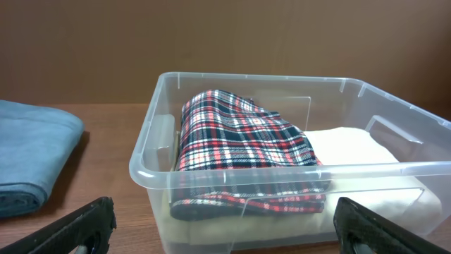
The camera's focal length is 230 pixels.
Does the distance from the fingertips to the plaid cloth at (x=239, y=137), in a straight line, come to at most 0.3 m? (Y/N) Y
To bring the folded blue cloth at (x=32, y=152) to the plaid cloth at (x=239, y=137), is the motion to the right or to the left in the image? right
